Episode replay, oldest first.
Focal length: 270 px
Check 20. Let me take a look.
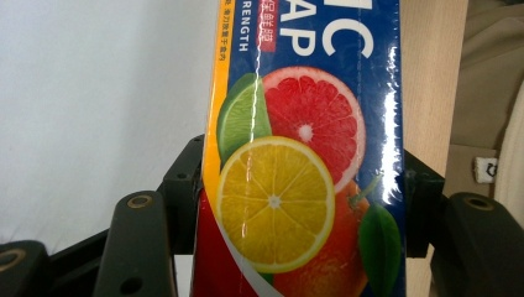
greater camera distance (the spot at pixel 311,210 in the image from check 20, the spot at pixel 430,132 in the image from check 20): The spot at pixel 430,132 in the image from check 20
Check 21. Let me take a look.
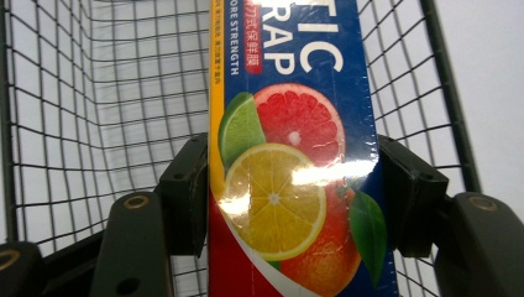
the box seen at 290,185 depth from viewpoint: 8.0cm
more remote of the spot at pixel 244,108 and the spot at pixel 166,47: The spot at pixel 166,47
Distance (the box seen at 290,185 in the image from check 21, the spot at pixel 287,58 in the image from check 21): 4.2cm
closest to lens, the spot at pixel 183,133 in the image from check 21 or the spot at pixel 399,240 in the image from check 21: The spot at pixel 399,240 in the image from check 21
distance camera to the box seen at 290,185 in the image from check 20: 7.2cm
